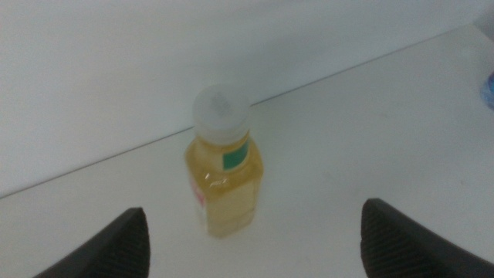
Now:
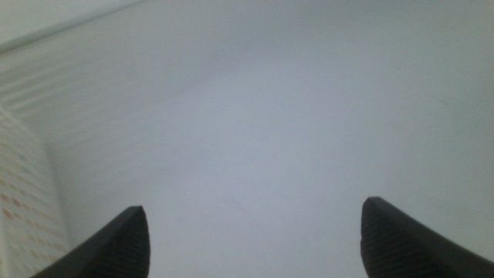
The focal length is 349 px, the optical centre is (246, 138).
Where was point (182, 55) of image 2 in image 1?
hidden
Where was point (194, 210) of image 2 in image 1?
out of view
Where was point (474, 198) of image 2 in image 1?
out of view
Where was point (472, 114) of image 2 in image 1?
out of view
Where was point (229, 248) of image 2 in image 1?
out of view
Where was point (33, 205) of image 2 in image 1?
out of view
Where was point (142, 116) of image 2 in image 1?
out of view
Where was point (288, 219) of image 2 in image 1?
out of view
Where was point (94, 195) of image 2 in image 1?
out of view
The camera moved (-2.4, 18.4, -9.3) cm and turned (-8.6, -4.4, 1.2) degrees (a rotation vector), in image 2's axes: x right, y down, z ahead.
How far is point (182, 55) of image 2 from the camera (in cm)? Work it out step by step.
In image 1: hidden, so can't triangulate
Depth ≈ 50.9 cm
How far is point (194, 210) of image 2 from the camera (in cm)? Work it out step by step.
In image 1: out of view, so can't triangulate
Depth ≈ 40.3 cm
